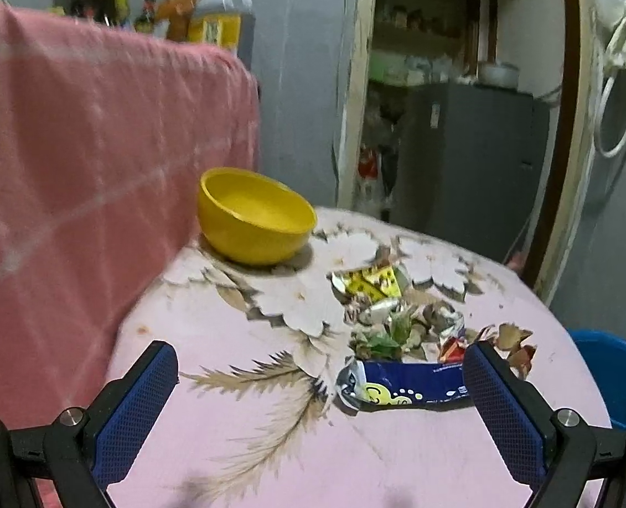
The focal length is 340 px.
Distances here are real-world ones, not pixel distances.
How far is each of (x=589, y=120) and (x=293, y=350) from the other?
1057mm

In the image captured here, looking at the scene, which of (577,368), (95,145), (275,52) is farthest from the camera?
(275,52)

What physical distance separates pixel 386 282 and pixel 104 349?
0.917ft

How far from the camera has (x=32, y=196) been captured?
0.142 metres

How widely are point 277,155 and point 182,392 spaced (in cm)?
68.4

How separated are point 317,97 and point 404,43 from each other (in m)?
1.507

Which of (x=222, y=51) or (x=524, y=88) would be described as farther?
(x=524, y=88)

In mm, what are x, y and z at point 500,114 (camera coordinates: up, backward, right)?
(522, -1061, 706)

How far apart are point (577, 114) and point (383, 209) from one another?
1146 millimetres

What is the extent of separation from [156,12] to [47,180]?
2.262 ft

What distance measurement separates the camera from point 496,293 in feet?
1.252

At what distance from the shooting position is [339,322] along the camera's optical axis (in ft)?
1.018

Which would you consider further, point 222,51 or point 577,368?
point 222,51

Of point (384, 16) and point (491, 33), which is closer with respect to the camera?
point (491, 33)

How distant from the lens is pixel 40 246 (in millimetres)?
153

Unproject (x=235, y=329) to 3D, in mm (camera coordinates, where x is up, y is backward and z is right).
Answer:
(-60, -264, -62)

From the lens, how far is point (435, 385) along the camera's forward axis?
0.225 m

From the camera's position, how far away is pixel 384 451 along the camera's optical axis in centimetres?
18.3

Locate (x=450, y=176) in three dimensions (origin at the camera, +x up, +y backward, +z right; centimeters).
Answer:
(28.6, -116.0, 50.8)

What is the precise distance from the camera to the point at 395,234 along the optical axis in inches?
18.23

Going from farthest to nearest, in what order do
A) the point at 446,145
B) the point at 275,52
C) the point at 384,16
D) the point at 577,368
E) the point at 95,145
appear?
the point at 384,16
the point at 446,145
the point at 275,52
the point at 577,368
the point at 95,145

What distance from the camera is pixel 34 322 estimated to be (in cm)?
14.5

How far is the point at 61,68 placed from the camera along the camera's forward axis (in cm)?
13.6
